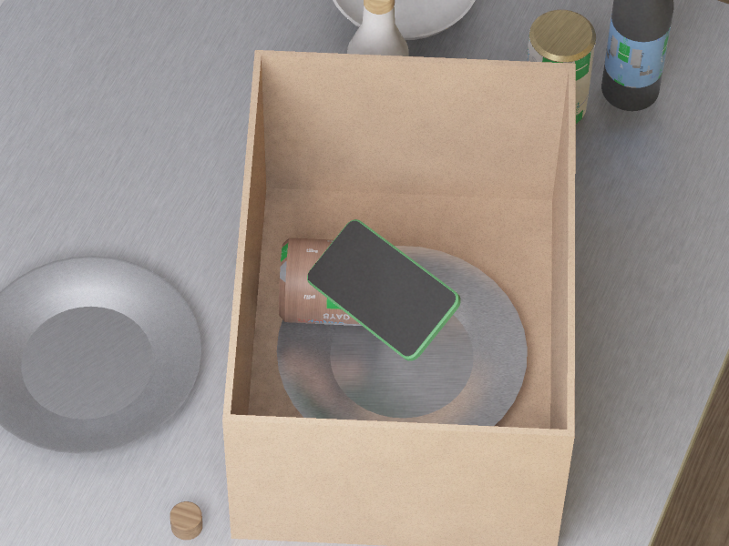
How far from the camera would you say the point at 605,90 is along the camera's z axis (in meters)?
2.658

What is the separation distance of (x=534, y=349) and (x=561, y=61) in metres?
0.288

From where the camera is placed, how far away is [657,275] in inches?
100.35

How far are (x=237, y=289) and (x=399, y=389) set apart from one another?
0.260 metres

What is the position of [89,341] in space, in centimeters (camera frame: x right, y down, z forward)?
(-26.5, 6.6, 249.6)

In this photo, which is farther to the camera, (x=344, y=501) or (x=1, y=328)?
(x=1, y=328)

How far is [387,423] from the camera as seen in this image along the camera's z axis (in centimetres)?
220.2

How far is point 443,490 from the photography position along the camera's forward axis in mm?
2289

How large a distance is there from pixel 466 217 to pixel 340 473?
406 millimetres

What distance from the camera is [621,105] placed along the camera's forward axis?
2.654 metres

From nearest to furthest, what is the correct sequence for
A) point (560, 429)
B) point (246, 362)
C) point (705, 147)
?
1. point (560, 429)
2. point (246, 362)
3. point (705, 147)

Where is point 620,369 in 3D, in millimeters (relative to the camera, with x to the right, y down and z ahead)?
(246, 93, 2490)

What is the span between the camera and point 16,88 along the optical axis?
2666 millimetres

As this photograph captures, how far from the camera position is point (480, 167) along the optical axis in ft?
8.370

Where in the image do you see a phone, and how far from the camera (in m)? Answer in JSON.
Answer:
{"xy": [384, 289], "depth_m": 2.375}

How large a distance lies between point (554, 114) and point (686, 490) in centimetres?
109.8

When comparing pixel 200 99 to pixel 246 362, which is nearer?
pixel 246 362

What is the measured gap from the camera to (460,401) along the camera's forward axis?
2457 mm
